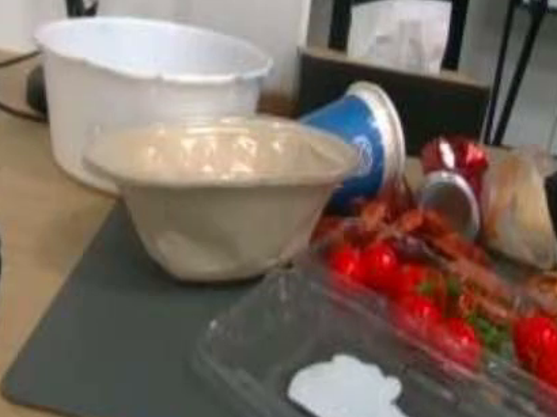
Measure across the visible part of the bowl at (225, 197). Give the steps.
True size ≈ 11.8 cm
Edge pixels: (218, 120), (233, 278)
Apparent size = sqrt((233 - 218)^2 + (278 - 120)^2) = 159 px
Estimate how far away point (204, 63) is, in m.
0.708
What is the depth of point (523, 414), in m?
0.349
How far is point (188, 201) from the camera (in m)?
0.418
